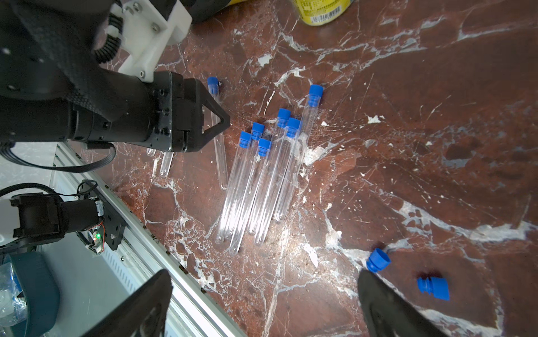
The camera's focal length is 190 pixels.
Query: For alignment with the blue stopper at [434, 286], would you move the gripper left or right?
Result: right
Query: By how much should the gripper move forward to bring its tips level with the blue stopper at [434, 286]? Use millimeters.
Result: 46 mm
Query: Measure how far the blue stopper at [434, 286] sits above or below the gripper's centerline in the wrist view. Use millimeters.
Result: 73 mm down
